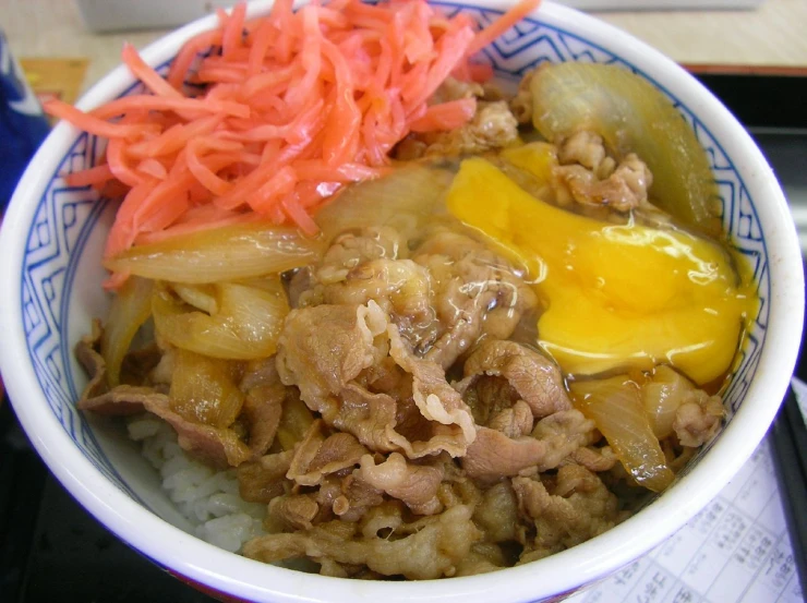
1. What is the distance between the camera and the sliced beef at (376, 551)? Use cm.
Approximately 16.5 cm.
2. The raw egg yolk — depth? Use cm.
I'd say 18.9 cm.
3. To grasp the raw egg yolk, what opening width is needed? Use cm.
Close to 3.2 cm.
4. Find the depth of the cooked onion slice at (220, 254). Use cm.
It's about 19.3 cm away.
5. What's the real length of the cooked onion slice at (220, 254), longest dimension? Use cm.
It comes to about 4.3 cm.
6. Calculate the distance from the raw egg yolk at (611, 280) to the sliced beef at (376, 551). Use cm.
It comes to 6.8 cm.
